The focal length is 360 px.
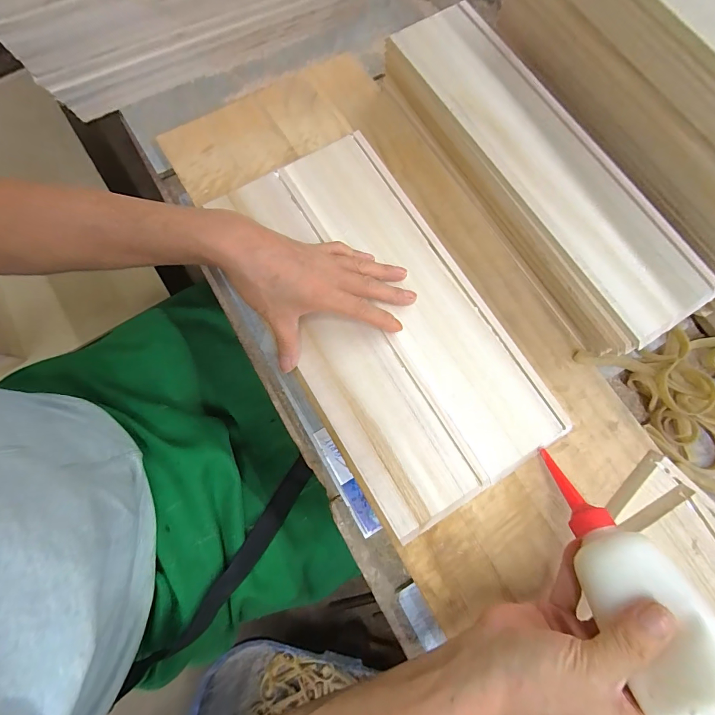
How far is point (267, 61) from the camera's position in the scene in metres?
0.439

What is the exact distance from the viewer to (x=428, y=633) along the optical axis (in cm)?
30.2

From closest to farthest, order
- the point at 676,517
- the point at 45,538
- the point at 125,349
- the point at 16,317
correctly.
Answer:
the point at 45,538, the point at 676,517, the point at 125,349, the point at 16,317

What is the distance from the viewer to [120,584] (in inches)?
10.44

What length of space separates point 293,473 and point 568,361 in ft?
1.054

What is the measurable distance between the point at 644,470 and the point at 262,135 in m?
0.518

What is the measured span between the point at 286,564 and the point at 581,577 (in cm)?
26.7

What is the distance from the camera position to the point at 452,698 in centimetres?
22.3

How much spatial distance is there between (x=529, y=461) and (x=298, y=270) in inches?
10.42

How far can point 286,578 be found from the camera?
0.370 meters

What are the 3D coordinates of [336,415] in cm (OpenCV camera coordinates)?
(-1.9, 5.3, 32.6)

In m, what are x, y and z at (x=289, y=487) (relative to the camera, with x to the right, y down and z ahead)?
(-0.079, 0.149, 0.410)

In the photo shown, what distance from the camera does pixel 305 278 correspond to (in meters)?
0.291

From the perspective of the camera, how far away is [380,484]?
1.013ft

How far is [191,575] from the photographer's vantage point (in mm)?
328

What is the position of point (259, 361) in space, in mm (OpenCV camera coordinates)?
(-98, 4, 357)

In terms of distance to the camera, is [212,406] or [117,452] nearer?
[117,452]

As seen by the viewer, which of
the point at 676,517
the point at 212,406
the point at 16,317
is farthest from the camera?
the point at 16,317

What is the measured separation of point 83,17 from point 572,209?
18.87 inches

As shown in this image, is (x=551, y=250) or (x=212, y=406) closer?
(x=551, y=250)

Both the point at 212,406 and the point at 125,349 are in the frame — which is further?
the point at 212,406

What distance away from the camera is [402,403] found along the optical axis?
32.7 cm

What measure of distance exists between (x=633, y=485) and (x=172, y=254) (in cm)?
44.1
